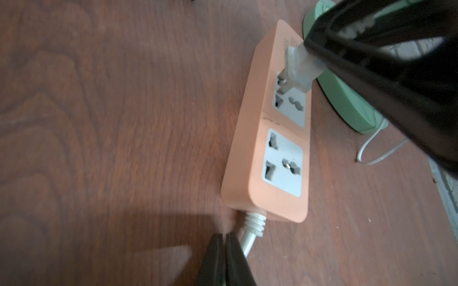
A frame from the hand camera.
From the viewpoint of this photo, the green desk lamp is 0.207 metres away.
